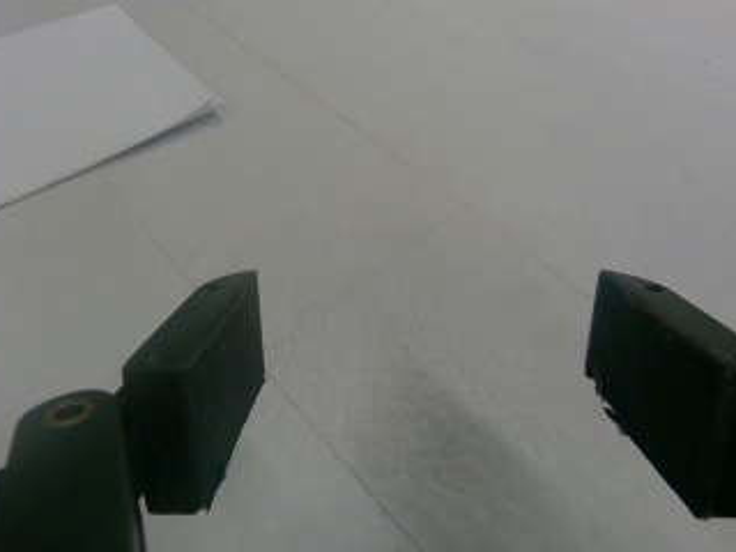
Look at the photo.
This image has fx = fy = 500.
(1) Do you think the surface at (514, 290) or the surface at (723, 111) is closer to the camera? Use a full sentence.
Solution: Depth-wise, of the surface at (514, 290) and the surface at (723, 111), the nearer is the surface at (514, 290).
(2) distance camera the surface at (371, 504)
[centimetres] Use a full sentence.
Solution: The distance from the camera to the surface at (371, 504) is 12.0 cm.
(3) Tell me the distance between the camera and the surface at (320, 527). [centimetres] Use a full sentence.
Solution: From the viewpoint of this photo, the surface at (320, 527) is 11.7 cm away.
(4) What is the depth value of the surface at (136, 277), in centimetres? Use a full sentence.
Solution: The surface at (136, 277) sits 15.6 cm from the camera.
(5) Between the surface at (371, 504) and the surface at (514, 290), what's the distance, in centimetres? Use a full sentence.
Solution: The segment joining the surface at (371, 504) and the surface at (514, 290) has a length of 7.9 cm.
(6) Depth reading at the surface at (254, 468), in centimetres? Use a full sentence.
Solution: The distance between the lens and the surface at (254, 468) is 12.4 cm.
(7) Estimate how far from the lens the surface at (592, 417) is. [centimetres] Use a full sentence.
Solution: From where the picture was taken, the surface at (592, 417) is about 13.6 cm away.
